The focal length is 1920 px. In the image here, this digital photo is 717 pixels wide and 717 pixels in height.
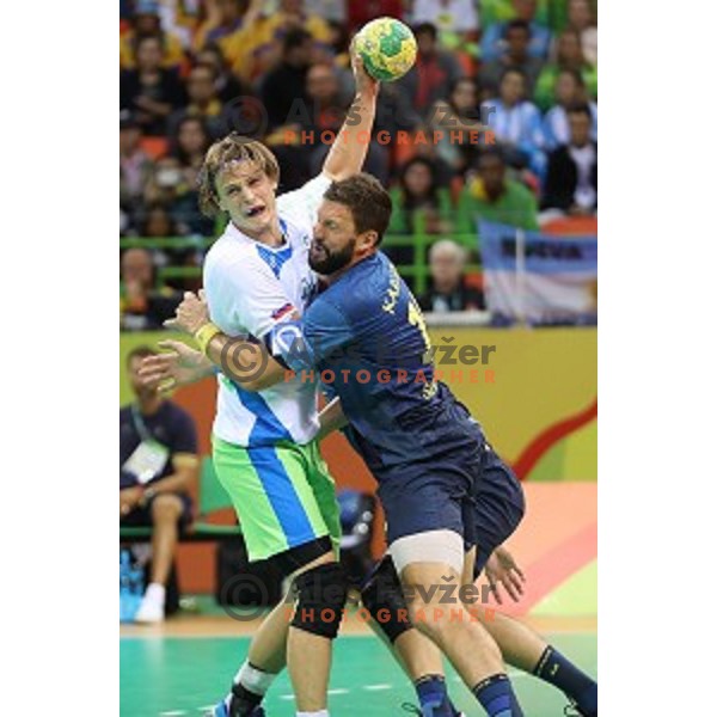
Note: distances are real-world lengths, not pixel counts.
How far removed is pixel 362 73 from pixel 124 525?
17.1 ft

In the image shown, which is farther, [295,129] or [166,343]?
[295,129]

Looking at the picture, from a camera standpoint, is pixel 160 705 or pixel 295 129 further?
pixel 295 129

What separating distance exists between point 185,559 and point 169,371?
5.25 meters

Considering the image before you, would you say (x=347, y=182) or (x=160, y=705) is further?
(x=160, y=705)

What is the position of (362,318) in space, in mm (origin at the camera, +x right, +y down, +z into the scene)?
(16, -150, 7195)

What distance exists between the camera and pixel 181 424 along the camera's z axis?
1239cm

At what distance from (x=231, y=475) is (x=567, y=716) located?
1816mm

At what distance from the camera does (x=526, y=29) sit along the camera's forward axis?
53.2 ft

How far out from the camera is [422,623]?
7.11 metres

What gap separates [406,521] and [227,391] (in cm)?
101

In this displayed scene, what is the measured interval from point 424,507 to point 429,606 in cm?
37

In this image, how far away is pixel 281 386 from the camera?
7590 mm

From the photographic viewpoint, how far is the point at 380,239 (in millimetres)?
7430

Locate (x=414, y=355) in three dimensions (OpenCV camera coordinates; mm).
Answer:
(213, -11, 7348)

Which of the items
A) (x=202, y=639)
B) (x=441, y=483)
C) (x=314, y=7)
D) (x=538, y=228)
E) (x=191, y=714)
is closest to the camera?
(x=441, y=483)

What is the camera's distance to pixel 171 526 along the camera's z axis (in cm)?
1231

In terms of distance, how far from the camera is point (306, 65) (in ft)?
50.4

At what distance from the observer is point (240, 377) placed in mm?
7430

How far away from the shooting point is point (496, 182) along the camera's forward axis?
14.1m

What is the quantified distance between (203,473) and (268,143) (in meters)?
2.71

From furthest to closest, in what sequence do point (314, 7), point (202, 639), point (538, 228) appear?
1. point (314, 7)
2. point (538, 228)
3. point (202, 639)

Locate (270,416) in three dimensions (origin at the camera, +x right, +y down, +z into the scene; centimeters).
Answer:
(-35, 23, 759)
